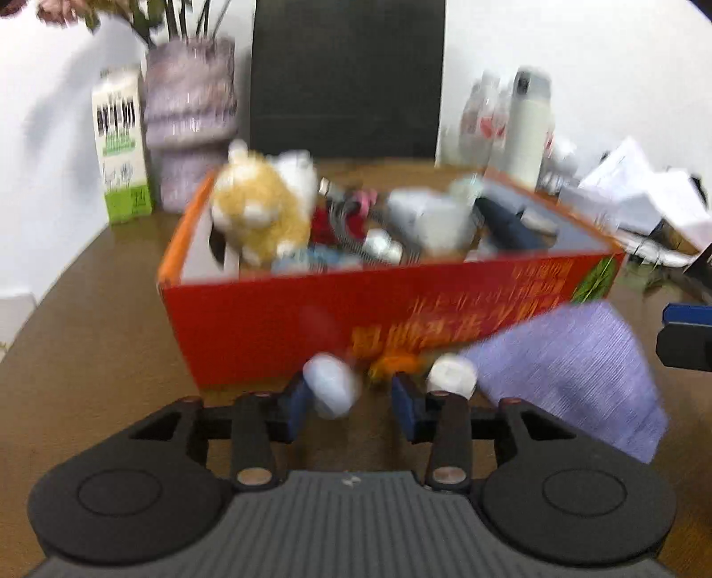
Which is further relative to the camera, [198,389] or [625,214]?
[625,214]

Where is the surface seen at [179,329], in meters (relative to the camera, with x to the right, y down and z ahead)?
(-0.079, 0.015, 0.137)

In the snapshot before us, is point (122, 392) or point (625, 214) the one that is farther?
point (625, 214)

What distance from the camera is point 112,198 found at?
1.195ft

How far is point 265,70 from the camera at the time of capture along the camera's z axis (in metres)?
0.329

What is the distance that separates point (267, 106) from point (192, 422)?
391 millimetres

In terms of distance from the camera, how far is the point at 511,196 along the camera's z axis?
0.339 meters

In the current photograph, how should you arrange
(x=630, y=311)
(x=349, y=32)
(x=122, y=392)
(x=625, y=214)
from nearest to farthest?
(x=122, y=392) < (x=630, y=311) < (x=349, y=32) < (x=625, y=214)

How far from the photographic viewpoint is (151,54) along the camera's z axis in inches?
10.68

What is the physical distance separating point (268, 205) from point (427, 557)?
223 mm

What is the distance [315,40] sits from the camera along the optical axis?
0.320 meters

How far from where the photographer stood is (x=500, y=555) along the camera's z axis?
0.036 metres

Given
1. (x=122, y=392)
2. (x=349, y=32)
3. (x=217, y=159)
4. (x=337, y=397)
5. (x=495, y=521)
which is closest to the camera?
(x=495, y=521)

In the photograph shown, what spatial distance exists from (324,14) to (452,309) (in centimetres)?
39.3

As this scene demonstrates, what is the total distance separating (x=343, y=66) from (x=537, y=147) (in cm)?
30.7

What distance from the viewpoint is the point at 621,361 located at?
0.480 ft

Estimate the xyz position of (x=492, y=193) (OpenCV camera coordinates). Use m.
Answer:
(0.171, -0.126, 0.368)

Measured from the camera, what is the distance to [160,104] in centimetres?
30.6

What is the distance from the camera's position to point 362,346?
174 millimetres

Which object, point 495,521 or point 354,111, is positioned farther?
point 354,111

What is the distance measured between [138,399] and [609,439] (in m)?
0.266

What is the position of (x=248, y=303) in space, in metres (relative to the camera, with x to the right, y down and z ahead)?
(-0.045, 0.003, 0.138)

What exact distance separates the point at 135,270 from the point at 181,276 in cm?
18.4
